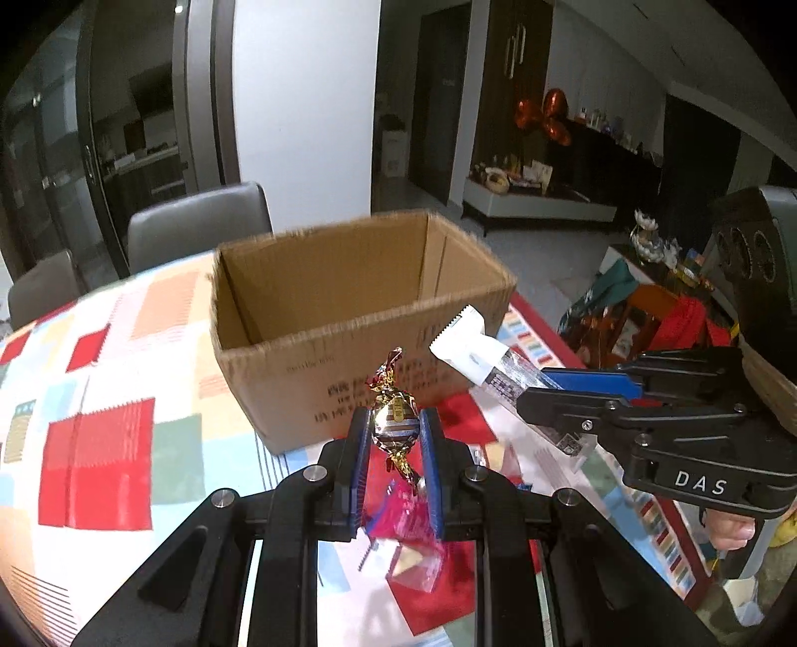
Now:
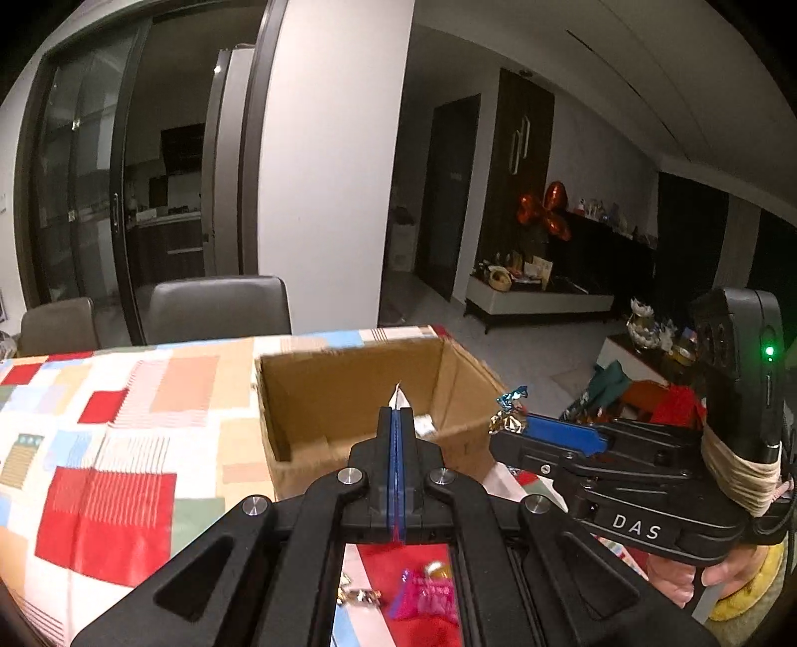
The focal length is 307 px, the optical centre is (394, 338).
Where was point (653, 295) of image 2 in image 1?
[657, 214]
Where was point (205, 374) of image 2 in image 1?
[183, 290]
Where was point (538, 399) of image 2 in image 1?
[540, 302]
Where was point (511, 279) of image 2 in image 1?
[509, 182]
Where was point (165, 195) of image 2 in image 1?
[142, 138]
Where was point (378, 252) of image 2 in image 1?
[366, 155]
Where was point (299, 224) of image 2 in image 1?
[279, 135]
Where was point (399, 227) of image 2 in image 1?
[390, 134]
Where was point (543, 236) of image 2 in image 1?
[543, 141]
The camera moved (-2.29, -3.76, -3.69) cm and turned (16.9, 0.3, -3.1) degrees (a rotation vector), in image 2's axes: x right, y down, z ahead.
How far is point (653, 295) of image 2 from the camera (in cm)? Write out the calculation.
Same point in image 1: (657, 214)
Lens distortion: too large to triangulate
Depth ≈ 292.8 cm
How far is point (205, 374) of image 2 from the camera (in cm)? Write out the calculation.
Same point in image 1: (183, 290)
Lens distortion: too large to triangulate
Depth ≈ 48.4 cm
